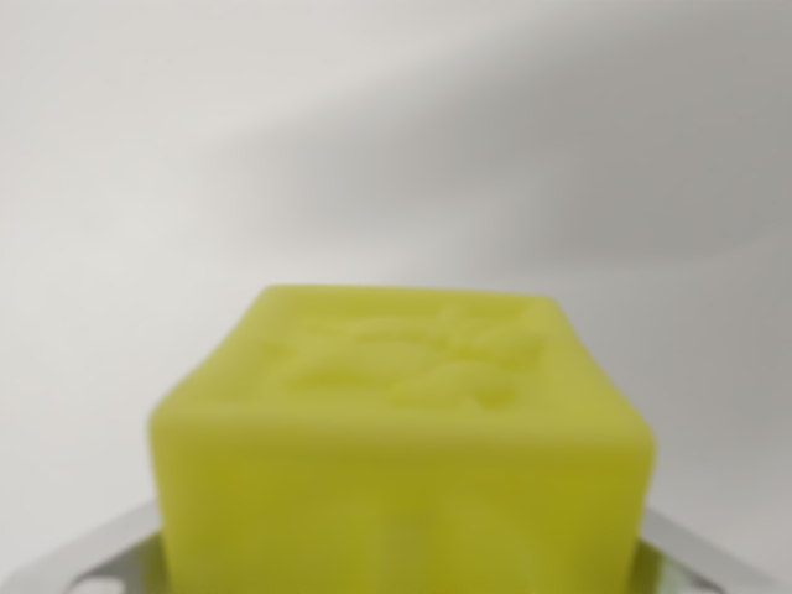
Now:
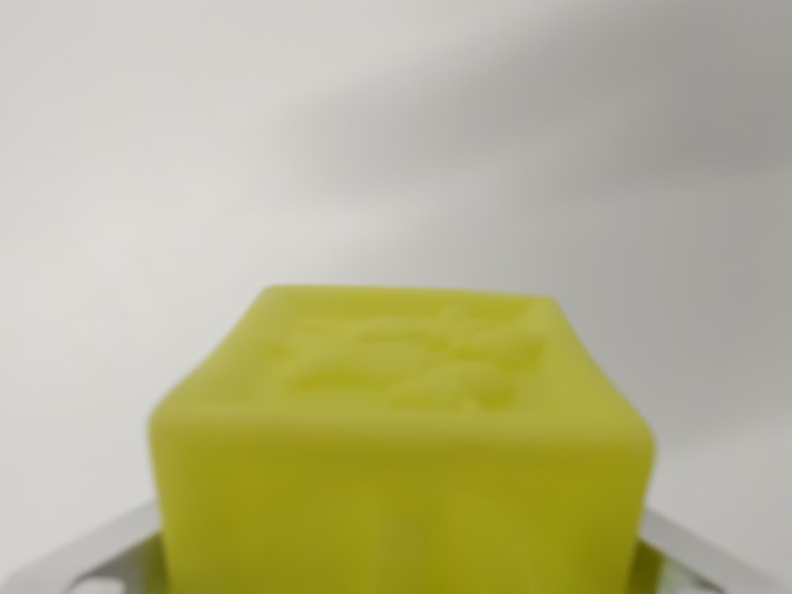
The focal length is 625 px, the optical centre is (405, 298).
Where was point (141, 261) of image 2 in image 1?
[61, 306]
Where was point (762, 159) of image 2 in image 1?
out of view
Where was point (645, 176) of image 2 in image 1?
[716, 196]
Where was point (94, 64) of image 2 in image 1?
out of view
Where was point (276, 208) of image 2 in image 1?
[235, 238]
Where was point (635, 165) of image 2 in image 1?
[703, 182]
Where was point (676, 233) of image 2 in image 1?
[754, 270]
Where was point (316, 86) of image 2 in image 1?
[284, 78]
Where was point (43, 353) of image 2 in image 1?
out of view
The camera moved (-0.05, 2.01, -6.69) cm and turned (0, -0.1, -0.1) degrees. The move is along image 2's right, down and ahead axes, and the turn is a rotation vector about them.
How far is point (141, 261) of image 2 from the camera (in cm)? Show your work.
Match in image 1: (61, 306)
Lens distortion: small
Without the rotation = (61, 306) rotated by (0, 0.1, 0.1) degrees = (62, 305)
Disparity in x = 62 − 141 = -79 px
Pixels from centre = 62 − 405 = -343 px
Depth = (focal length × move right − pixels from centre × move ahead) ÷ disparity = (625 × (-0.05) − (-343) × (-6.69)) ÷ (-79) = (-31.25 − 2294.67) ÷ (-79) = -2325.92 ÷ (-79) = 29.4 cm
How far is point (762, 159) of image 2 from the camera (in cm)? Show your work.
Match in image 1: out of view, so can't triangulate
Depth by eye ≈ 28.2 cm
